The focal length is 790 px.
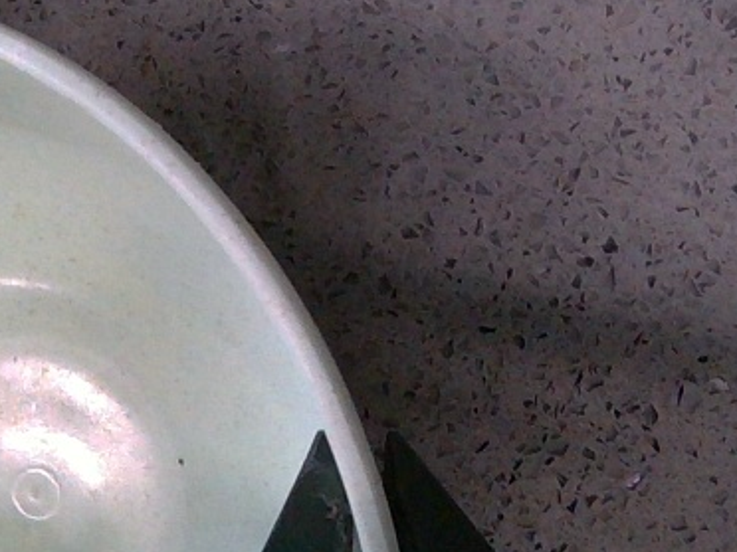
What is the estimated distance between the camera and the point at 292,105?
0.497 ft

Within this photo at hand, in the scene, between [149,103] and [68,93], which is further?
[149,103]

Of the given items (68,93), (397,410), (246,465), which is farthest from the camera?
(397,410)

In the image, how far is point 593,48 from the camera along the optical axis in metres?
0.157

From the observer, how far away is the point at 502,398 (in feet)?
0.478

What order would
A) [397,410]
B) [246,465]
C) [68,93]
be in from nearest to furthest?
[68,93] → [246,465] → [397,410]

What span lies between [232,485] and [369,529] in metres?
0.050

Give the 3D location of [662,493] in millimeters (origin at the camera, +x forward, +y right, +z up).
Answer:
(145, 51, -38)

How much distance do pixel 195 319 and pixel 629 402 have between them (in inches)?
3.14

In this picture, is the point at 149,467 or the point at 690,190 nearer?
the point at 149,467

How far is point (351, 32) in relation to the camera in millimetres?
154

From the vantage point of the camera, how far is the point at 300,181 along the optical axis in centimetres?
14.9

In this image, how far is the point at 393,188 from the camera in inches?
5.91

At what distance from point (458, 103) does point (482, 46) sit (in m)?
0.013

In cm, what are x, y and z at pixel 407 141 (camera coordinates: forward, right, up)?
(15.2, 0.7, 2.6)

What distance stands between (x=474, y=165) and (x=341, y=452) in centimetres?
8.6

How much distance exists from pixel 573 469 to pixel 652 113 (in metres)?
0.068

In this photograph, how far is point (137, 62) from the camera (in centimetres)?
15.0

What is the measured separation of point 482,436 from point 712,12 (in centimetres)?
9.3

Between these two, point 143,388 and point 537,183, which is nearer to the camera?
point 143,388

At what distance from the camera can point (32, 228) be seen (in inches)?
4.58

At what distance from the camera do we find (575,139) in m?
0.154

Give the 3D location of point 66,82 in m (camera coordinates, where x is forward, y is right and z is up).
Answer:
(0.071, -0.028, 0.018)
